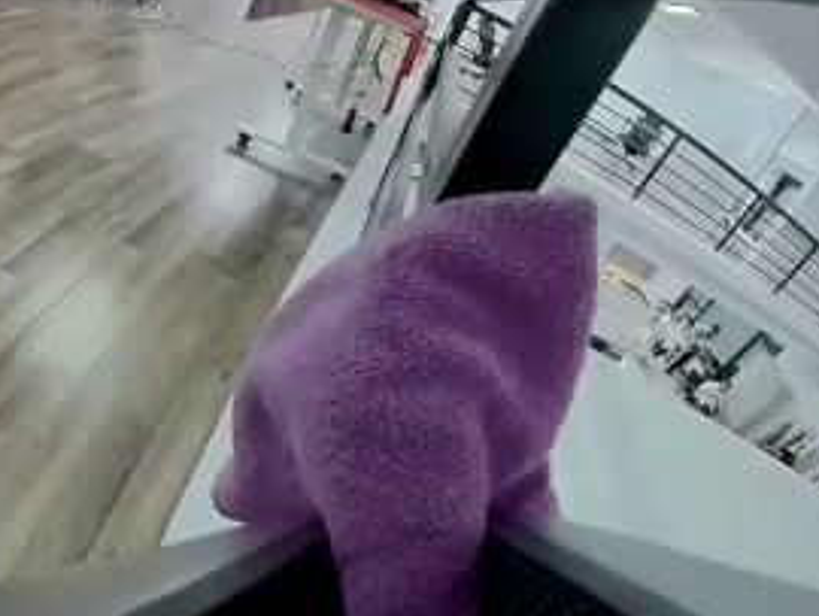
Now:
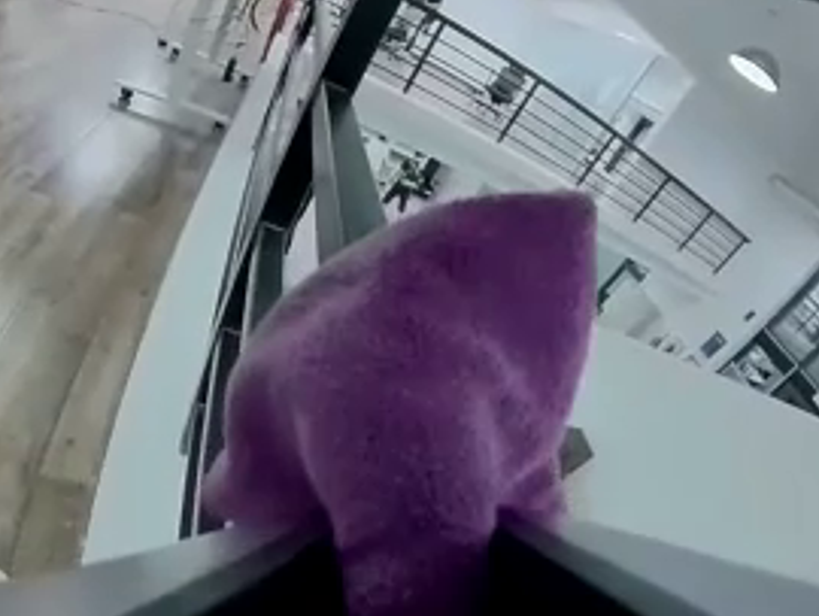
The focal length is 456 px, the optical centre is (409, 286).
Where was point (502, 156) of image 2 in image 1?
[637, 214]
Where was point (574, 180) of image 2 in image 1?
[713, 243]
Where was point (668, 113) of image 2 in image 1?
[818, 174]
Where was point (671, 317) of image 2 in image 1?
[806, 400]
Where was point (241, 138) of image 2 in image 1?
[358, 192]
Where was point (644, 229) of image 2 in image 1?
[785, 301]
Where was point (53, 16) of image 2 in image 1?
[183, 52]
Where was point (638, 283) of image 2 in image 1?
[772, 359]
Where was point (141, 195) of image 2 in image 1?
[241, 255]
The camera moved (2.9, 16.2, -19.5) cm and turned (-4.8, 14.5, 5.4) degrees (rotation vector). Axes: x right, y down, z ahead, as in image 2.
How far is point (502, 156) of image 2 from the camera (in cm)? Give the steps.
In image 1: (637, 214)
Lens distortion: too large to triangulate
Depth ~ 477.0 cm
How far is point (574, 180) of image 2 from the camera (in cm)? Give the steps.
In image 1: (713, 243)
Lens distortion: too large to triangulate
Depth ~ 528.8 cm
